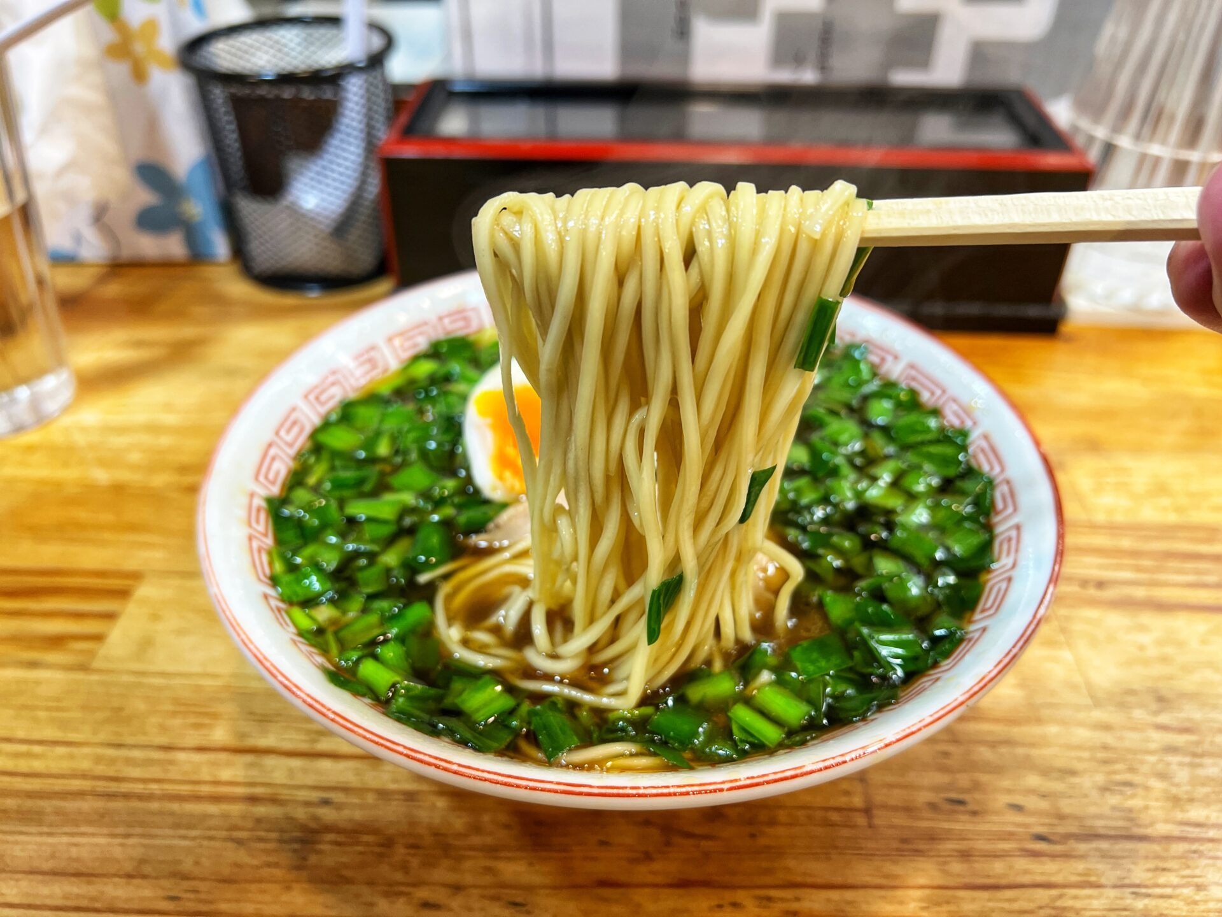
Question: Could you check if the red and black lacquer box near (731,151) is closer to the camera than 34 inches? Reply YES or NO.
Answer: YES

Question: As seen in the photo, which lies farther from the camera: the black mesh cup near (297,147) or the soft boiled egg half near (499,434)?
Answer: the black mesh cup

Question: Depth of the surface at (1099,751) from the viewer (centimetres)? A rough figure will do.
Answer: 27 centimetres

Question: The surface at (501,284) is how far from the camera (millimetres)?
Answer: 228 millimetres

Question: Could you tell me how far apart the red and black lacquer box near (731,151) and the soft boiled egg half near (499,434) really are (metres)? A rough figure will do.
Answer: 0.14 metres

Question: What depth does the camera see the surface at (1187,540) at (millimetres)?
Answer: 330 millimetres

